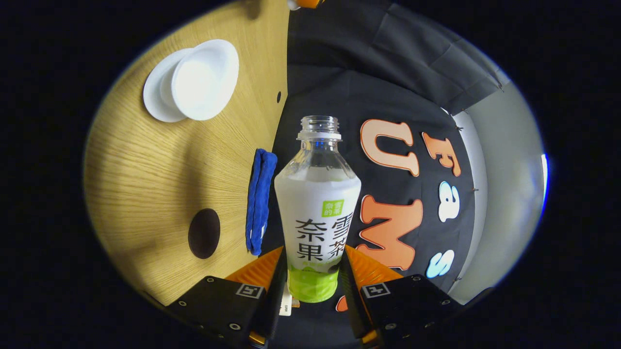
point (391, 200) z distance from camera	55.6 cm
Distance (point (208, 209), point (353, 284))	23.4 cm
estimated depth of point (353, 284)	7.4 cm
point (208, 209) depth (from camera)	20.5 cm
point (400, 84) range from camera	72.7 cm
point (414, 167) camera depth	61.4 cm
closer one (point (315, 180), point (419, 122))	point (315, 180)
